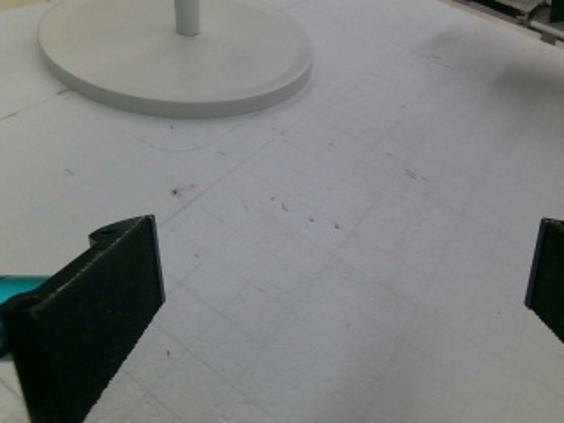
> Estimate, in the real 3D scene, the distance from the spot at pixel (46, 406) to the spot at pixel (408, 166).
239 millimetres
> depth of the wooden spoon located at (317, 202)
I don't see the wooden spoon anywhere in the frame.
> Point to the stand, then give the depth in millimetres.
(175, 55), 294 millimetres
